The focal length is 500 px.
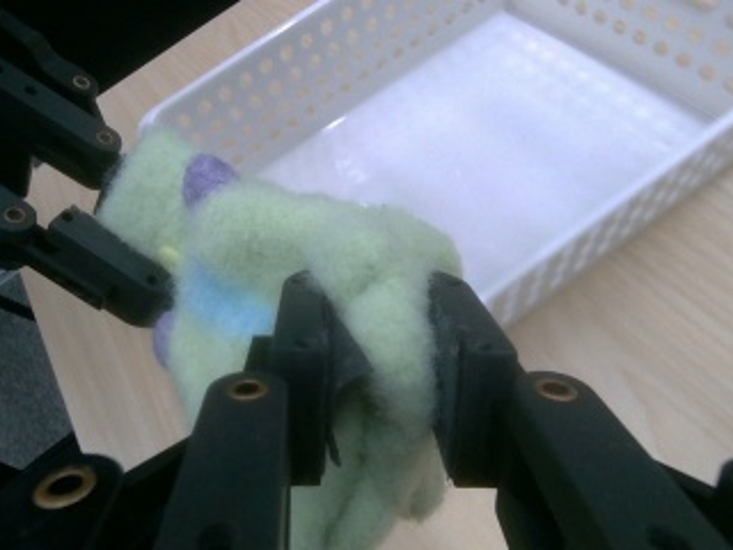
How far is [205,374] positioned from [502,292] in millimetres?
138

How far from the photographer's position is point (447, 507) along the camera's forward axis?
0.23m

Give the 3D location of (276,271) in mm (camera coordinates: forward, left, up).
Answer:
(93, 17, 1)

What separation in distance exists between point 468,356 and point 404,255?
0.085 feet

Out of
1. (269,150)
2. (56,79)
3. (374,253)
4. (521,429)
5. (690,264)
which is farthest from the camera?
(269,150)

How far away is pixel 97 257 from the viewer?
0.429 ft

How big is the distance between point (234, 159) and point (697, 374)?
28.6cm

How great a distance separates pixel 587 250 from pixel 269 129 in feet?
0.70

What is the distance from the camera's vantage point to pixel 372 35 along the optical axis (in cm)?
33.2

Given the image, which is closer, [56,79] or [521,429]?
[521,429]

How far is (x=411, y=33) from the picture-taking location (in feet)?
1.14

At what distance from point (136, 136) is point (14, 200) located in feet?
1.00

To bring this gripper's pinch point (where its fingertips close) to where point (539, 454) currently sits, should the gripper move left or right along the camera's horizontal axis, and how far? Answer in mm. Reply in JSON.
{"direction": "right", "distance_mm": 21}

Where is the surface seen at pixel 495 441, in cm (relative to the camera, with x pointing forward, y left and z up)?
(7.3, -1.8, -2.4)

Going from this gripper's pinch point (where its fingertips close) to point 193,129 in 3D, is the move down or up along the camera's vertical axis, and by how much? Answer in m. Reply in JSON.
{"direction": "up", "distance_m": 0.096}

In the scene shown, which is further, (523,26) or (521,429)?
(523,26)

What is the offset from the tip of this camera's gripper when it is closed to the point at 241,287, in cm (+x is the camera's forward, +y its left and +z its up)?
(-1.8, 2.3, 0.4)

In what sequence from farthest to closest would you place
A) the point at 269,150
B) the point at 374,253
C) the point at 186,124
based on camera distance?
the point at 269,150 > the point at 186,124 > the point at 374,253

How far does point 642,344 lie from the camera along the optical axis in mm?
253

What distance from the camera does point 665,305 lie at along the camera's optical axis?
0.852 feet

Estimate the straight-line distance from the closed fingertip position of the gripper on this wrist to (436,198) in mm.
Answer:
214

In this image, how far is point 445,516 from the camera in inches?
9.18

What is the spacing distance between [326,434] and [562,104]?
0.32 m

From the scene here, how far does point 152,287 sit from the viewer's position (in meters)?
0.13

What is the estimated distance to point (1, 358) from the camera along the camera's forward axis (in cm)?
105.0

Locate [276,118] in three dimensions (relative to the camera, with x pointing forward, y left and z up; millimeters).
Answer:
(332, 62, 106)

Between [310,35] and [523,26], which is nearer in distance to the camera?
[310,35]
